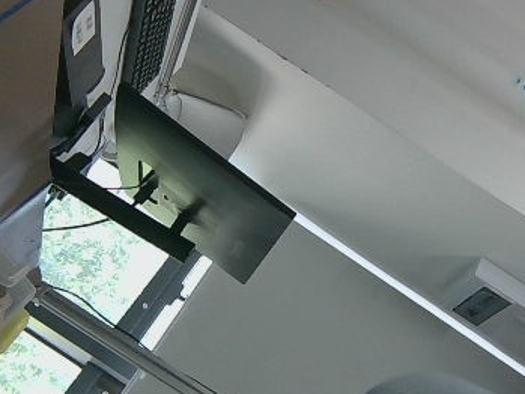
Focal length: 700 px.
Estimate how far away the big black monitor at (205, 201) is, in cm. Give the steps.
Physical size ≈ 31.0 cm
Edge pixels: (116, 133), (268, 249)
Size in the image = sqrt((268 - 116)^2 + (249 - 133)^2) = 191 px
Depth = focal length * physical size / size in the image = 700 * 31.0 / 191 = 113.6 cm
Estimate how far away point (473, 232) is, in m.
2.535
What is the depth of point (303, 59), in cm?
239.2
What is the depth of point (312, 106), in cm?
247.1
